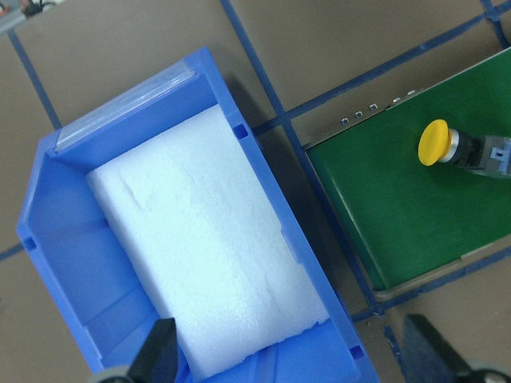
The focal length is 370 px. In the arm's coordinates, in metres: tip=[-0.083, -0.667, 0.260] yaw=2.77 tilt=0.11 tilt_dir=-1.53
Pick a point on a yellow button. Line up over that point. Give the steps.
Yellow button: pixel (435, 140)
Spot straight below the gripper: (281, 244)
Error right in the picture ≈ 0.133 m
Error up in the picture ≈ 0.097 m
Picture right, in the arm's axes = (cos(yaw), sin(yaw)) = (cos(2.77), sin(2.77)) = (-0.932, 0.363)
Picture up, in the arm's axes = (-sin(yaw), cos(yaw)) = (-0.363, -0.932)
Move = error right * picture right + error up * picture up = 0.133 * (-0.932, 0.363) + 0.097 * (-0.363, -0.932) = (-0.159, -0.042) m
Goal = tip + move = (-0.083, -0.667) + (-0.159, -0.042) = (-0.242, -0.709) m
Distance to move = sqrt((-0.159)^2 + (-0.042)^2) = 0.164 m
Already lined up (within 0.02 m)? 0.164 >= 0.02, so no
